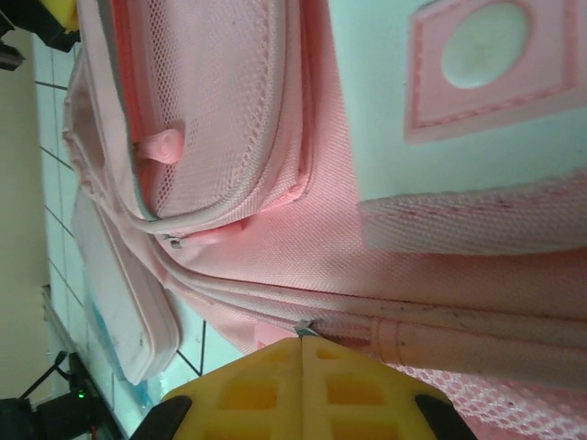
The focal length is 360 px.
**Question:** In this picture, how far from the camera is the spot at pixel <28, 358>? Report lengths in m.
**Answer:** Roughly 0.751 m.

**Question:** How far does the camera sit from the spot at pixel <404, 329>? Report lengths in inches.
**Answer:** The depth is 3.7 in.

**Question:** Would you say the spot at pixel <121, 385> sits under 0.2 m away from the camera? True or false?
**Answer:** False.

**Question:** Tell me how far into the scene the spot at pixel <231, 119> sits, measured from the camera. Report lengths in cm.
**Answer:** It's about 11.9 cm away.

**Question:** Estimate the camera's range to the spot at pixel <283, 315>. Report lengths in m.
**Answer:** I'd say 0.122 m.

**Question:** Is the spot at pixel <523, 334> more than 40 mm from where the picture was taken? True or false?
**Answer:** True.

